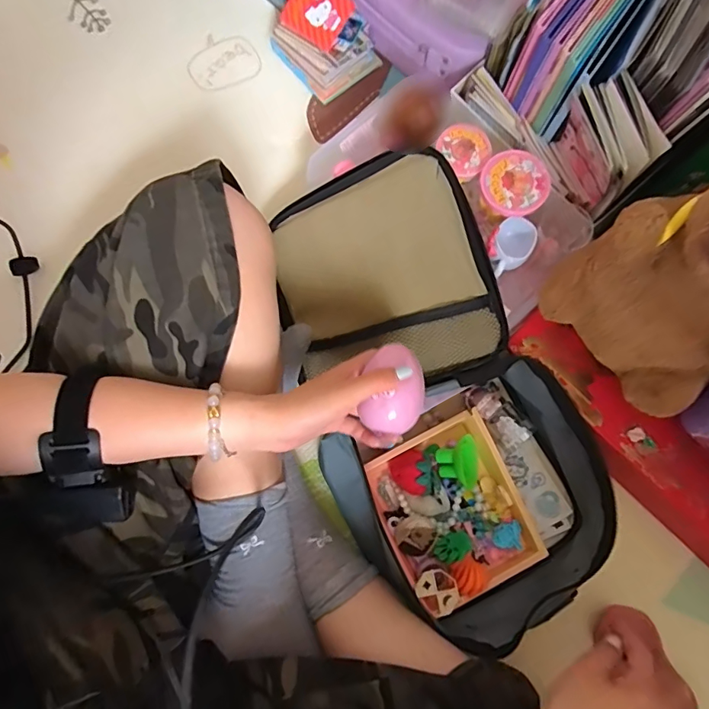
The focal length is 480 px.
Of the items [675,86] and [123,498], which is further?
[675,86]

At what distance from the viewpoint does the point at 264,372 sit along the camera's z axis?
415 mm

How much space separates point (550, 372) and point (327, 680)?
34.4cm

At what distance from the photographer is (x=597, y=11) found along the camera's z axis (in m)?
0.430

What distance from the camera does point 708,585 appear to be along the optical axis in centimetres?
52.9

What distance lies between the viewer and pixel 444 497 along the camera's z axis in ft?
1.661

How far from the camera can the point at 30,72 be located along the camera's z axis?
63.5cm

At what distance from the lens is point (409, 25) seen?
1.790ft

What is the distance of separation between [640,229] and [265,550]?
40.0 centimetres

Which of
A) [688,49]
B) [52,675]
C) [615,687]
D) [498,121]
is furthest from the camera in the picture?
[498,121]

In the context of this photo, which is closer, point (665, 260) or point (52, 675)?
point (52, 675)

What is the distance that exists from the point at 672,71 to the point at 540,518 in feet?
1.441

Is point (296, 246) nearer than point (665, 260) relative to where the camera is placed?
No

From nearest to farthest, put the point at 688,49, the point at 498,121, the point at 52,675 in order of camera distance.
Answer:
the point at 52,675 < the point at 688,49 < the point at 498,121

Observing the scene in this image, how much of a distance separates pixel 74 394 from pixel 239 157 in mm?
408

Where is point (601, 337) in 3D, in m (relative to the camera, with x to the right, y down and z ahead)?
(0.222, -0.015, 0.429)

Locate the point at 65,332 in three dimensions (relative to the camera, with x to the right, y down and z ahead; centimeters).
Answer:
(-22.8, -1.8, 37.6)

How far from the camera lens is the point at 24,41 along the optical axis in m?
0.635

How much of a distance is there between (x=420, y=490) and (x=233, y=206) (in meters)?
0.325

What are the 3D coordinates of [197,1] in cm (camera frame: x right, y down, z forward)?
(-21.3, -47.6, 64.6)

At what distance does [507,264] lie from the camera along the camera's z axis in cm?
47.4

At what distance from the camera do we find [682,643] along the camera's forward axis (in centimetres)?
53.1

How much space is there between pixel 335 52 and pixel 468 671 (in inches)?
25.57
